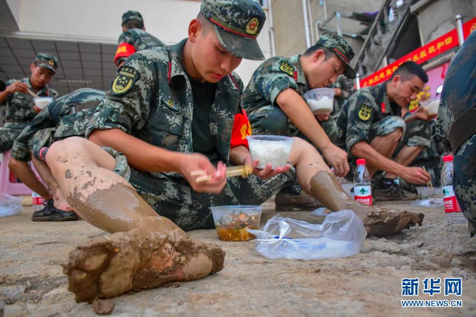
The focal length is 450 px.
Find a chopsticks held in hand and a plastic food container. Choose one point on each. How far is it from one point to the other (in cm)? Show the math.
Chopsticks held in hand: at (229, 173), depth ≈ 96.0 cm
Plastic food container: at (236, 221), depth ≈ 111.9 cm
Difference in the image plane ≈ 12.8 cm
Depth difference = 111.9 − 96.0 = 15.9 cm
Total distance = √(difference in the image plane² + depth difference²) = √(12.8² + 15.9²) = 20.4 cm
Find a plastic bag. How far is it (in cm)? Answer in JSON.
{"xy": [311, 237], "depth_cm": 98.7}
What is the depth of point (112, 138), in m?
1.020
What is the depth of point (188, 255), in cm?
74.4
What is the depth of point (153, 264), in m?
0.709
